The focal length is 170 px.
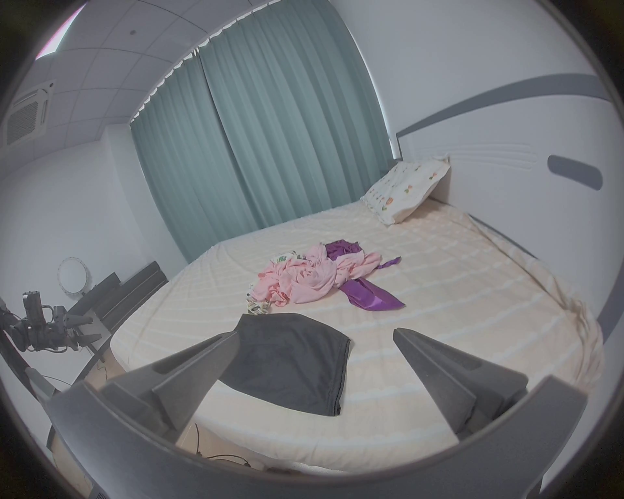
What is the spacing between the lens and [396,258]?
505 mm

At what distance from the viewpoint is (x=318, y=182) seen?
1642 mm

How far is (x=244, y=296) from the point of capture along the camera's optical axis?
24.64 inches

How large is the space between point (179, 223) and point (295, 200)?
74.12 inches

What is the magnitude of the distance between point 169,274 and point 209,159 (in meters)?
1.84

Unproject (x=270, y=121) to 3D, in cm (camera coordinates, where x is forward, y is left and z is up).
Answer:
(140.0, 40.1, 128.2)

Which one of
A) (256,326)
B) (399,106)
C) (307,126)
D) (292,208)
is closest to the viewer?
(256,326)

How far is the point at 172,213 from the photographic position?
6.826 feet

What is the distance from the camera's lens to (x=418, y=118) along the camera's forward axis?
2.309 feet

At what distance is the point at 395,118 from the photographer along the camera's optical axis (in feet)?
3.28

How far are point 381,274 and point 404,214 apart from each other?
0.37 m

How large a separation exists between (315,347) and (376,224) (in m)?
0.65

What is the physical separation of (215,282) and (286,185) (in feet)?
4.08

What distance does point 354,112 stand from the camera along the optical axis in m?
1.28

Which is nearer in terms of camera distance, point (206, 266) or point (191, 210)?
point (206, 266)

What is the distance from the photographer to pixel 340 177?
1589mm

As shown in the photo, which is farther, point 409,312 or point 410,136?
point 410,136

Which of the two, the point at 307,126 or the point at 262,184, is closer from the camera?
the point at 307,126

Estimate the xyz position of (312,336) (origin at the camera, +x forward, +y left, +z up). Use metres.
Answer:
(0.340, -0.002, -0.185)

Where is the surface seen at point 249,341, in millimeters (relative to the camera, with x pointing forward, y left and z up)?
(372, 153, -227)

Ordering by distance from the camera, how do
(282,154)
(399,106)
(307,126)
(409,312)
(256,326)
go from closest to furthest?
1. (409,312)
2. (256,326)
3. (399,106)
4. (307,126)
5. (282,154)

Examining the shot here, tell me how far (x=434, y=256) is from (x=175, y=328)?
1.01m

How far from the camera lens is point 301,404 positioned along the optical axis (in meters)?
0.23
